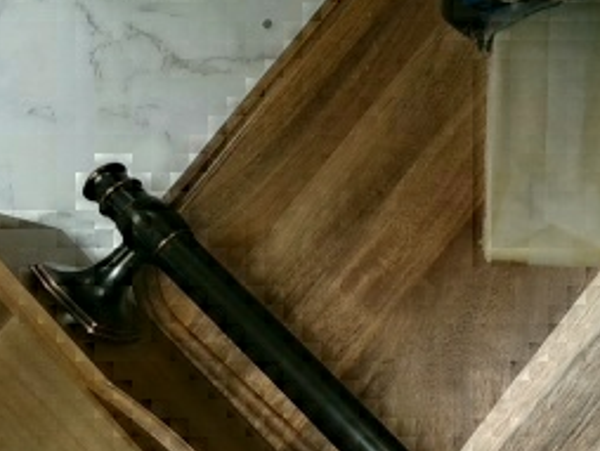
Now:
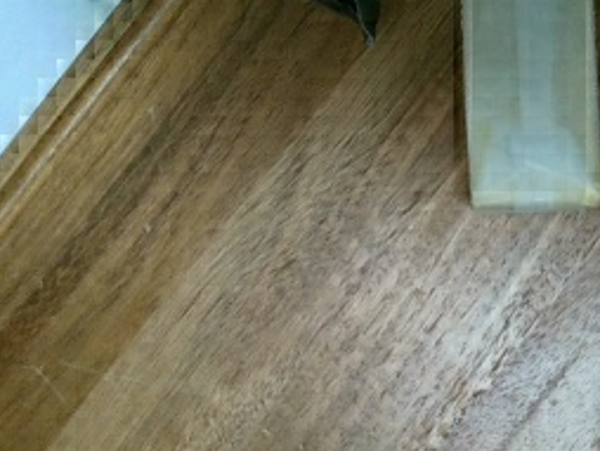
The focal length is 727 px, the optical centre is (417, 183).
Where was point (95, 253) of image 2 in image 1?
[340, 81]
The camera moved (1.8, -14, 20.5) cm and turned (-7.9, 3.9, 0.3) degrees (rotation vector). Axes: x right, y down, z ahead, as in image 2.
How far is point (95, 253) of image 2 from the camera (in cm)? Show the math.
Same point in image 1: (340, 81)
Lens distortion: small
Corrected for the turn = (340, 81) rotated by (7.9, -3.9, -0.3) degrees = (286, -25)
Shift in y = -25 - 253 = -278 px
Pixels from centre = -25 - 183 = -208 px
Depth = (focal length * move down - pixels from centre * move ahead) / shift = (727 * (-14) - (-208) * 20.5) / (-278) = (-10178 - (-4264)) / (-278) = -5914 / (-278) = 21.3 cm
